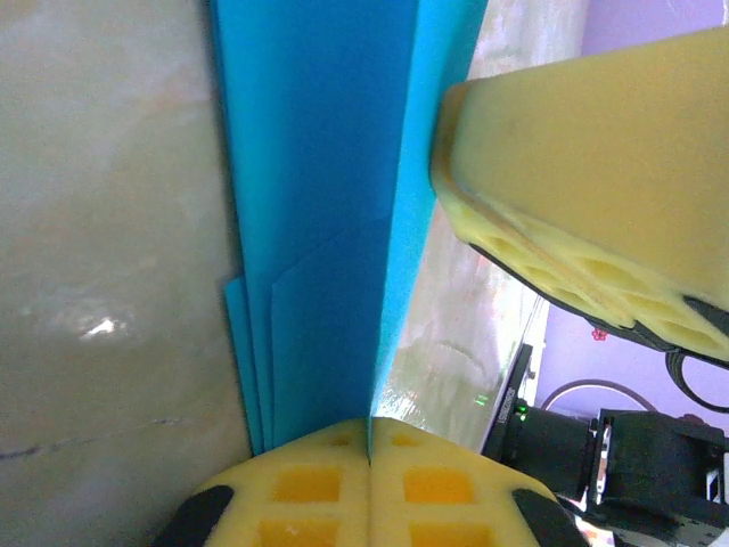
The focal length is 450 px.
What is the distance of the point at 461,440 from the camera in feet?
0.814

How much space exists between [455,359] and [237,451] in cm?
13.8

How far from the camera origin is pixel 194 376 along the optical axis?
0.200ft

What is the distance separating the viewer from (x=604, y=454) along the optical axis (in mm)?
330

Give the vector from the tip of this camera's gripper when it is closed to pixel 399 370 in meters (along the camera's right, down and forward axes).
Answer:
(0.009, 0.000, 0.040)

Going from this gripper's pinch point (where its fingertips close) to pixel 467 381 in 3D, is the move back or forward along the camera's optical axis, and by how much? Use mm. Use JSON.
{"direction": "forward", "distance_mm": 136}

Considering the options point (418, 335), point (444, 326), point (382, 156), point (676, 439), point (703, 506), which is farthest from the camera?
point (676, 439)

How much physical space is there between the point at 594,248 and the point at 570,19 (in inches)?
14.91

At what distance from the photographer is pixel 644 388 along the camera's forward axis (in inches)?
24.55

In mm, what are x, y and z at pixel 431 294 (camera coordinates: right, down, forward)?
(22, 7, 149)

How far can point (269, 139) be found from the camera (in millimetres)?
60

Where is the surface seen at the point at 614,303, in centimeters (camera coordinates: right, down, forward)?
(4.5, 0.6, 8.1)

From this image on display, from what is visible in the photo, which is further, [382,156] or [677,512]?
[677,512]

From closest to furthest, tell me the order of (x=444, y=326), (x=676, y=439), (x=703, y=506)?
(x=444, y=326) → (x=703, y=506) → (x=676, y=439)

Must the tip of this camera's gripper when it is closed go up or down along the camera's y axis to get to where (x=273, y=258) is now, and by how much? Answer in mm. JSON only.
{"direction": "up", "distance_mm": 32}

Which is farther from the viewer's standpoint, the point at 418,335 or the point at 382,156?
the point at 418,335

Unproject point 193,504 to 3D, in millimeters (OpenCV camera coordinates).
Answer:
(-23, 31, 60)

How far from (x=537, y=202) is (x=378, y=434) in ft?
0.158

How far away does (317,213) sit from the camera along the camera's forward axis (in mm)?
67

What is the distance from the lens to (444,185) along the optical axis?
0.239 ft

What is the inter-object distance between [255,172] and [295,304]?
0.022 m

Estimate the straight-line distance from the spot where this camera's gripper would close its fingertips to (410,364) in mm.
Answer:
49

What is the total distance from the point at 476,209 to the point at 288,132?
0.032 m

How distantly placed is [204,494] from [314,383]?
0.97 inches

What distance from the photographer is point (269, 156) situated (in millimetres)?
60

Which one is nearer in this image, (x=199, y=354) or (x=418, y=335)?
(x=199, y=354)

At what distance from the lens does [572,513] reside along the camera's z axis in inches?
13.32
